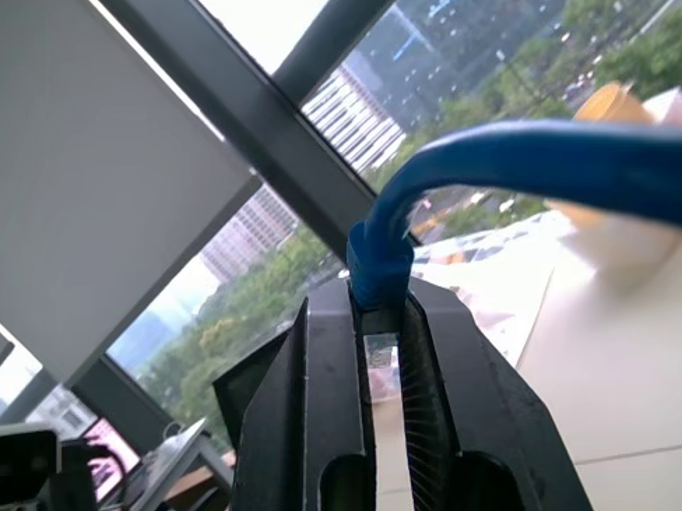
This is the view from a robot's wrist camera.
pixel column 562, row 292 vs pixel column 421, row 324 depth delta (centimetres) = 46
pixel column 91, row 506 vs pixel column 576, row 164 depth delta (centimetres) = 18
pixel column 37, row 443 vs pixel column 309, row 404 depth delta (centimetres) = 23
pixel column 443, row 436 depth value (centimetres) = 6
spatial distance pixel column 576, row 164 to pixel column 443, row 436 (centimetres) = 4
